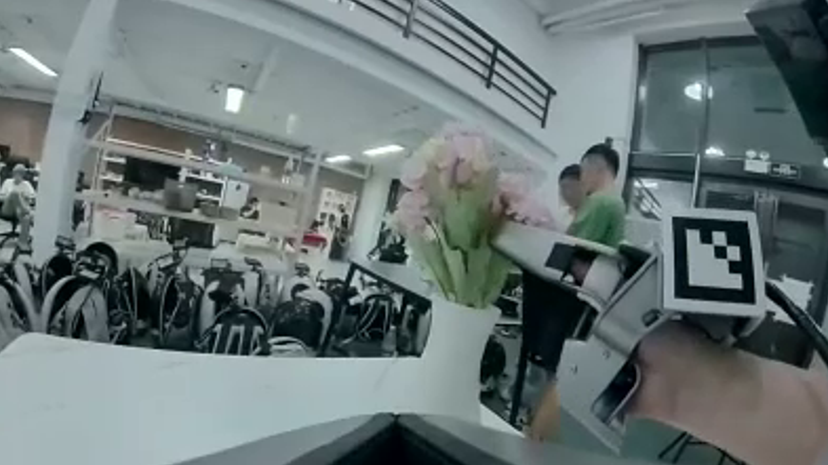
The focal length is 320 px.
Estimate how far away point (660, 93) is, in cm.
312.3
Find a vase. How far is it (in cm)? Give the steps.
Location: (460, 331)
Endpoints: (423, 353), (478, 364)
Size in pixels = sqrt((478 - 423)**2 + (364 - 353)**2) = 56 px
Physical size ~ 4.9 cm
Depth = focal length * physical size / size in pixels = 320 * 4.9 / 56 = 28.0 cm
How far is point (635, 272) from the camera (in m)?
0.166
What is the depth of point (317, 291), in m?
2.260
